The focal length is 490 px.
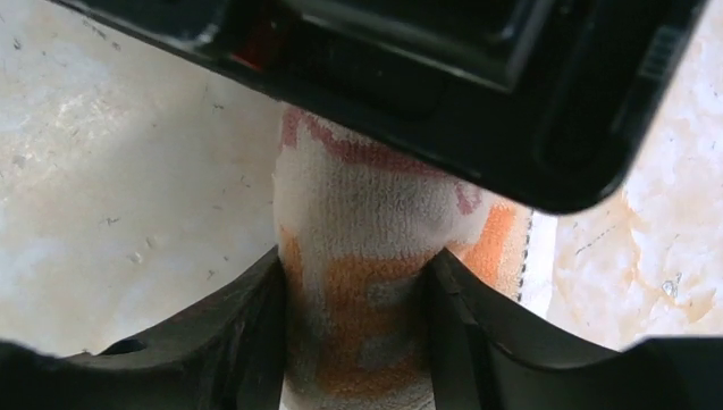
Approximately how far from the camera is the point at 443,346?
112mm

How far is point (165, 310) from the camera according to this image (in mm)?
145

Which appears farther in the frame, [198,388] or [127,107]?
[127,107]

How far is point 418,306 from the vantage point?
12.6cm

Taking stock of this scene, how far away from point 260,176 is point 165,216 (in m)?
0.028

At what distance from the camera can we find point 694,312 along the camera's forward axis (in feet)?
0.750

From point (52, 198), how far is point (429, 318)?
0.103 metres

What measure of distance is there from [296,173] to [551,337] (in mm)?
64

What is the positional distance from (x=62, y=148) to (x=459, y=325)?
107 mm

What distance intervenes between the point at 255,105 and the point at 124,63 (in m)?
0.035

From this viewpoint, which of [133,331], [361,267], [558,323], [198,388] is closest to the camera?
[198,388]

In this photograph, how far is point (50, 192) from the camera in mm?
127

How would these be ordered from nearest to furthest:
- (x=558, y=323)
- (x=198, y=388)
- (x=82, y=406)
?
(x=82, y=406) < (x=198, y=388) < (x=558, y=323)

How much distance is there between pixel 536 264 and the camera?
17.3cm

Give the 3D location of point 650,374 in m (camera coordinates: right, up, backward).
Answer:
(0.023, -0.013, -0.038)

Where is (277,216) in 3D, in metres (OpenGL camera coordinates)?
(-0.021, -0.003, -0.125)

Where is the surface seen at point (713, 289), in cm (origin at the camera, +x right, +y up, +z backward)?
(16.8, -4.0, -23.0)

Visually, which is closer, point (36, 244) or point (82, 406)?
point (82, 406)

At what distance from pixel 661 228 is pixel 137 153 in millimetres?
204

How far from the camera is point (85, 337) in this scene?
139 millimetres

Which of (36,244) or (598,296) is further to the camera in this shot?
(598,296)

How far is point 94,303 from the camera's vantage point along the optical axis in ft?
0.452

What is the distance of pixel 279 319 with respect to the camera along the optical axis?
0.126 meters
